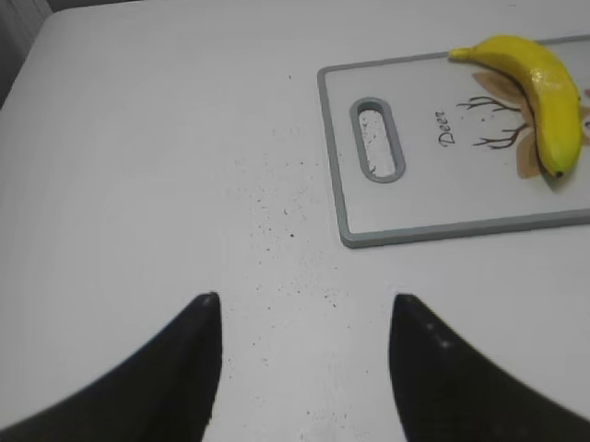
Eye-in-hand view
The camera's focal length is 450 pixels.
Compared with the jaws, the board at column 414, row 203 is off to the right.
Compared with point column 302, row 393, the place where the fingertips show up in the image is higher.
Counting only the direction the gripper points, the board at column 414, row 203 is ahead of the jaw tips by 26.5 cm.
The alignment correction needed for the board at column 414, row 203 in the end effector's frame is 9.7 cm to the right and 6.0 cm down.
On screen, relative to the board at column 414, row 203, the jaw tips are lower.
